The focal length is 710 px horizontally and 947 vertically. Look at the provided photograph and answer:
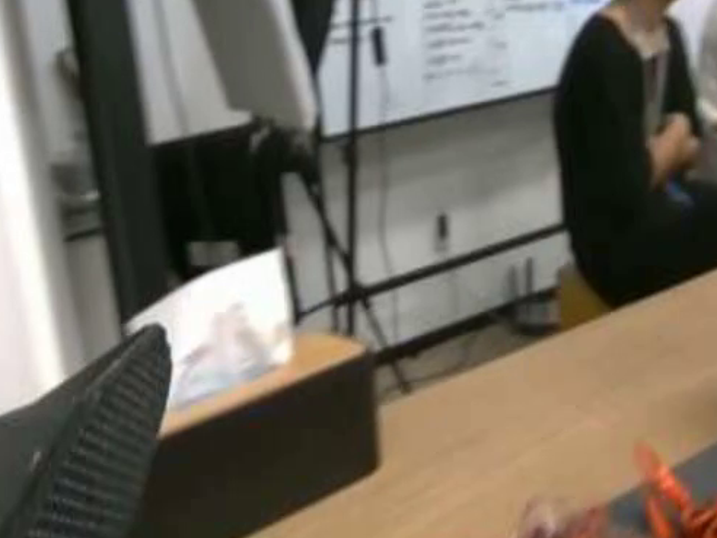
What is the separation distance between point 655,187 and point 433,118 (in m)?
1.01

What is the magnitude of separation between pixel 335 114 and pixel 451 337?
97.4 cm

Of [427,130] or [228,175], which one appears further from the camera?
[427,130]

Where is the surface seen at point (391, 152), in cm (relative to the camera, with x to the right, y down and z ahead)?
(13.7, -35.6, 287.4)

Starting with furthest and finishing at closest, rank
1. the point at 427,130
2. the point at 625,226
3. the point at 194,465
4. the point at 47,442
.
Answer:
the point at 427,130, the point at 625,226, the point at 194,465, the point at 47,442

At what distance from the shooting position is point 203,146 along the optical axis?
8.266 ft

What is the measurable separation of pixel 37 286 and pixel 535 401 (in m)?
0.42

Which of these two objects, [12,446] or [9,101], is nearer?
[12,446]

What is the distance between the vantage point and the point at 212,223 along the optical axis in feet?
8.41

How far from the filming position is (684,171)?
6.699 ft

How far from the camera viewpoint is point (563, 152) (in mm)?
2022

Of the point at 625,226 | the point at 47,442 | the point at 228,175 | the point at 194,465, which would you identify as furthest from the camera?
the point at 228,175

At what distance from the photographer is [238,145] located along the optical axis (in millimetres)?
2379

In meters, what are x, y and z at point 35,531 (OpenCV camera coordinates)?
(-0.037, 0.022, 0.083)

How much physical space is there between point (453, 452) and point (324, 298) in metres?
2.19

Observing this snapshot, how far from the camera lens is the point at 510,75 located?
2.81 meters

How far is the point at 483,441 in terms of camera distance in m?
0.60

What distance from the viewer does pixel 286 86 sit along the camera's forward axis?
3.856 feet

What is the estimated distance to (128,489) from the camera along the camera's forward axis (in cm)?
10.6

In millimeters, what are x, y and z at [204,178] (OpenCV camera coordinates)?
(-539, -241, 2538)

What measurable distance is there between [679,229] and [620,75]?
13.92 inches

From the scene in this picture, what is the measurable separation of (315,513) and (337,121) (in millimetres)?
2097
